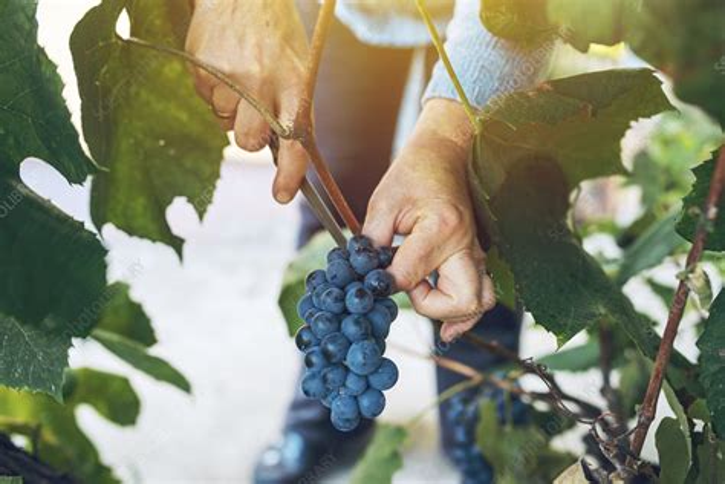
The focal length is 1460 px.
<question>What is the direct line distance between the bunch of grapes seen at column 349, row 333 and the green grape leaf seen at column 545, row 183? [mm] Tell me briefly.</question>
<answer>193 millimetres</answer>
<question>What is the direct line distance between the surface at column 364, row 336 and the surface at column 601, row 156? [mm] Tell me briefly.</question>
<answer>249 millimetres</answer>
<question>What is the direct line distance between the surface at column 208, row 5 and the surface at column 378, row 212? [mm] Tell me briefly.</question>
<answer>159 millimetres</answer>
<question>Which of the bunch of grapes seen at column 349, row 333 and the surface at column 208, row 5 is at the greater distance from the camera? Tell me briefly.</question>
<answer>The surface at column 208, row 5 is deeper.</answer>
